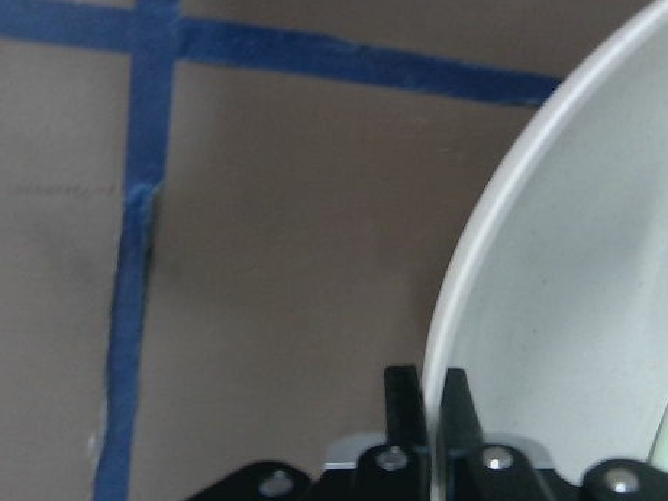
The estimated depth of pixel (577, 51) from the camera is 0.190 metres.
The camera is separated from pixel (316, 491) by 0.107 metres.
Pixel (515, 123) is at a depth of 0.194 metres.
The real-world distance between pixel (481, 162) and pixel (316, 491) is approximately 0.119 metres.
In terms of distance to the camera, between pixel (365, 388) and pixel (660, 242) the larger belongs to pixel (365, 388).
The depth of pixel (481, 162) is 0.196 metres.
Measured from the camera, pixel (155, 359) is 0.195 metres away.
The segment joining pixel (660, 242) and pixel (365, 388) has a length of 0.099 metres.
